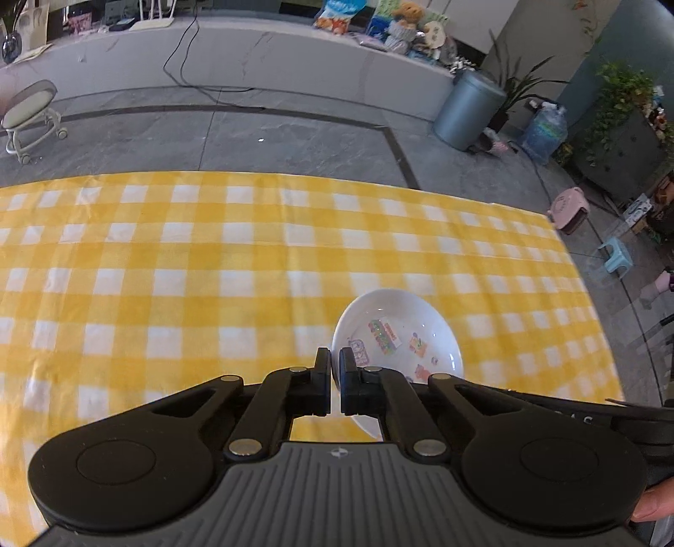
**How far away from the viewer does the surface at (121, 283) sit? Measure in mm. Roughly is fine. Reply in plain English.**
The camera is separated from the surface at (121, 283) by 240 mm.

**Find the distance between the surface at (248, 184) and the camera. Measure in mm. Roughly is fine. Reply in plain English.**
The surface at (248, 184) lies at roughly 345 mm from the camera.

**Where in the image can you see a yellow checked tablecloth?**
(190, 274)

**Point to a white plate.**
(400, 333)

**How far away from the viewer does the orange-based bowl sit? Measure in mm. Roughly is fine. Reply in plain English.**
No orange-based bowl in view, so I can't say.

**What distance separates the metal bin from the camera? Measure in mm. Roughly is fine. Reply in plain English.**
From the lens, the metal bin is about 1282 mm away.

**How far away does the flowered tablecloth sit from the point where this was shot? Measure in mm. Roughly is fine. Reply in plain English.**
This photo doesn't show any flowered tablecloth.

